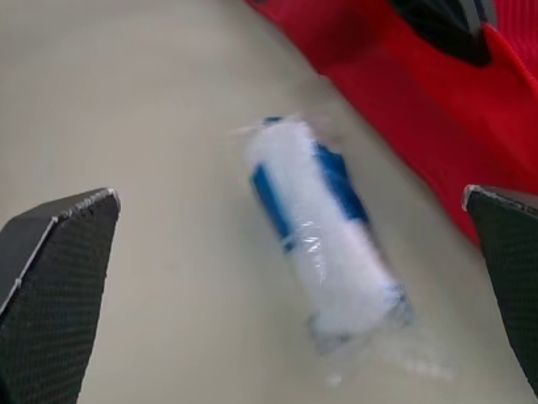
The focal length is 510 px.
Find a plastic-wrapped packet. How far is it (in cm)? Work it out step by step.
Location: (302, 181)
Edges: (264, 122), (375, 348)
Apparent size = √((375 - 264)² + (348 - 122)²) = 252 px
Physical size ≈ 10.1 cm
Depth = focal length × physical size / apparent size = 510 × 10.1 / 252 = 20.4 cm
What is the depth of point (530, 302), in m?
0.078
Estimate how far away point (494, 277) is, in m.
0.091
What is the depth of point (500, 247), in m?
0.088
